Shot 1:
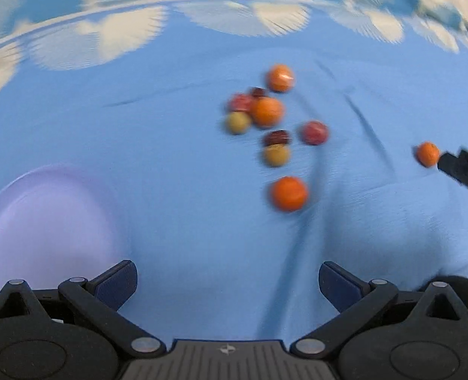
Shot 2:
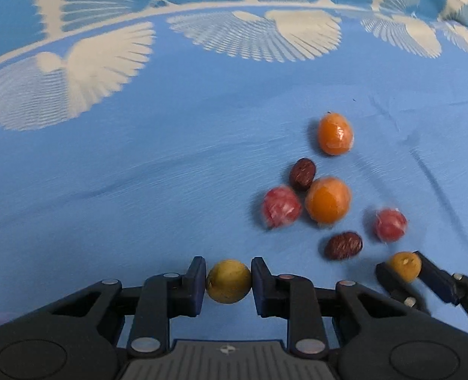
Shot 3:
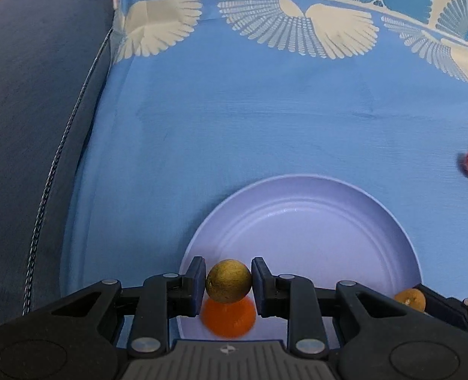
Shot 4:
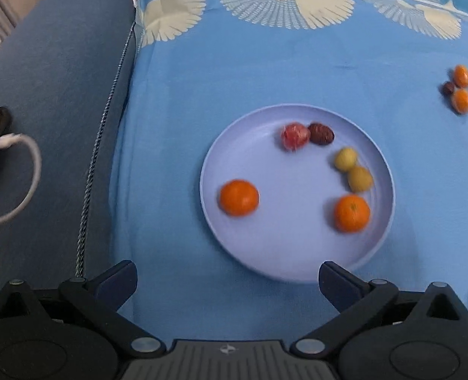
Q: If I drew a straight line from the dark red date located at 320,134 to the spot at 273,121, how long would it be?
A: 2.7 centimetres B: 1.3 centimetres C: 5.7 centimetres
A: C
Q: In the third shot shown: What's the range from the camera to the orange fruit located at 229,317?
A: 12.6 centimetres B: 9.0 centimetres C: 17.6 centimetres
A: C
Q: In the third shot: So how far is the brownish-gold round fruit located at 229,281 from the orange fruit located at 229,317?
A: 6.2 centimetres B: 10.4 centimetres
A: A
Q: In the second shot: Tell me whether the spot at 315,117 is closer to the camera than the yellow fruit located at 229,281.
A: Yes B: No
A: B
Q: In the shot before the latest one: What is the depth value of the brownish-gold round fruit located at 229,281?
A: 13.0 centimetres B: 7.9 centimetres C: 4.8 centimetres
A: A
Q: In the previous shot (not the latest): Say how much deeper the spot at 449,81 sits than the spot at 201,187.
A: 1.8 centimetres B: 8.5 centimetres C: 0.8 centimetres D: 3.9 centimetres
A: B
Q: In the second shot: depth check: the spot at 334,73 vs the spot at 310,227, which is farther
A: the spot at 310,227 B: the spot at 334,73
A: B
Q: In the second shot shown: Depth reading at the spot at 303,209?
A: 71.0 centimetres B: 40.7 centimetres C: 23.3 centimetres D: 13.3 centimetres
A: C
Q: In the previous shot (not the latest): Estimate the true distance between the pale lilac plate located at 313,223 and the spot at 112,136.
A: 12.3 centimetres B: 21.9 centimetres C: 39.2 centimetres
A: B
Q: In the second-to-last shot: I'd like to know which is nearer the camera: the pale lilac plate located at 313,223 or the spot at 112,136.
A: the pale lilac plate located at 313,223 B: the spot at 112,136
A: A
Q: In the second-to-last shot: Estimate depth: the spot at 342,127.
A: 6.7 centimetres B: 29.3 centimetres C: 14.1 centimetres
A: B
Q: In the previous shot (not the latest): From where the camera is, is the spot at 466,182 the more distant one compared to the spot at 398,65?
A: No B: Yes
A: A
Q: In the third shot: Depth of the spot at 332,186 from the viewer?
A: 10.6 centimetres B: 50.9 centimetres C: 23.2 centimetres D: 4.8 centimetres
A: C
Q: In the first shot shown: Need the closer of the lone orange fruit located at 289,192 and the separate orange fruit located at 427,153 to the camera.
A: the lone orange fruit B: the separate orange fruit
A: A
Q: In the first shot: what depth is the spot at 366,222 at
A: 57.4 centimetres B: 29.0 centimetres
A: B
